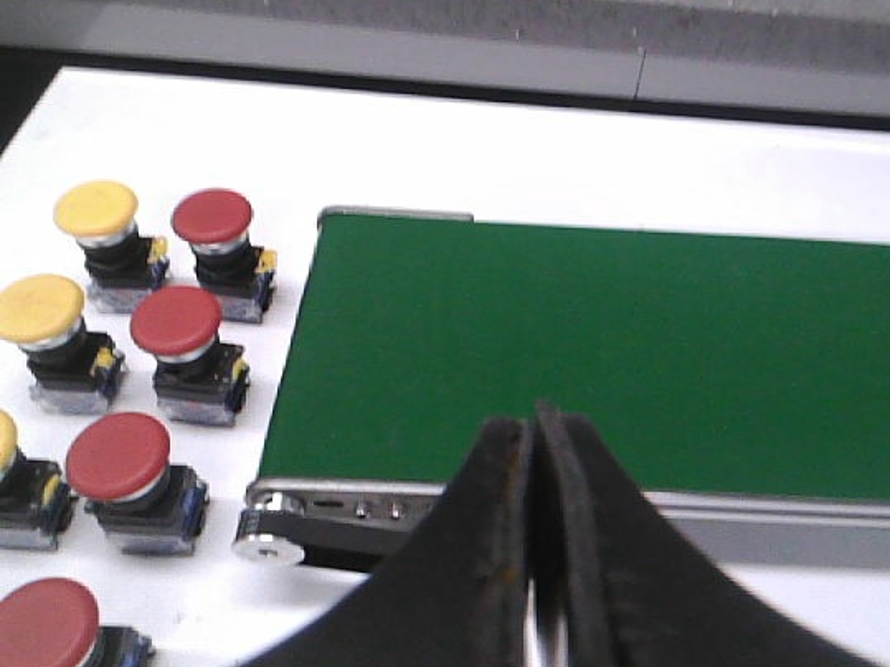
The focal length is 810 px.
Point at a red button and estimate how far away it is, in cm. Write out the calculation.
Location: (218, 213)
Opposite edges: (174, 216), (251, 216)
Span in the image = 251 - 174 = 77 px
Real span ~ 3.6 cm
Distance = focal length * real span / span in the image = 810 * 3.6 / 77 = 37.9 cm
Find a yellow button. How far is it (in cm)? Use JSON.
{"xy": [96, 208], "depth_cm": 39.8}
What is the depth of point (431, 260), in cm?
40.1
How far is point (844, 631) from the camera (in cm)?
37.0
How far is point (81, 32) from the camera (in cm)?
57.3
